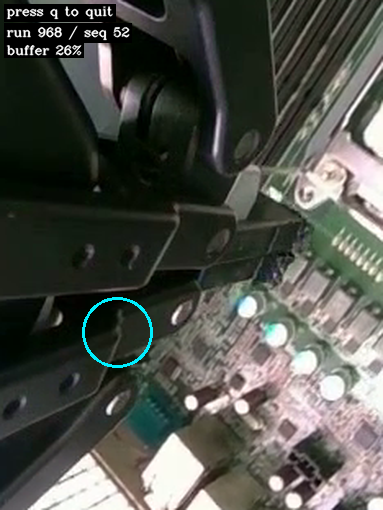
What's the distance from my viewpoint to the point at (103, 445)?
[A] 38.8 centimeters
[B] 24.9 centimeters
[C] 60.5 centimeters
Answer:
B
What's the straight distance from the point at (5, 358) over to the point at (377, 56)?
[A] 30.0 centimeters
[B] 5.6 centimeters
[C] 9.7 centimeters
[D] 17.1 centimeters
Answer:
D
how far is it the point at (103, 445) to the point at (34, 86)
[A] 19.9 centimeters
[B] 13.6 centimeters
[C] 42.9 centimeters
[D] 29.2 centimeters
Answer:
A
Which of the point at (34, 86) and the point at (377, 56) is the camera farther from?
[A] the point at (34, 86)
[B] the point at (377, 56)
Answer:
B
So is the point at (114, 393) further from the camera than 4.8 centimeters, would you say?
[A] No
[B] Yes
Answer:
B
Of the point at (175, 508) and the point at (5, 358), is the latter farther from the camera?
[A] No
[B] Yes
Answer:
A
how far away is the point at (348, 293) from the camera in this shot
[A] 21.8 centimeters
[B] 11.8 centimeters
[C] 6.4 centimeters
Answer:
A
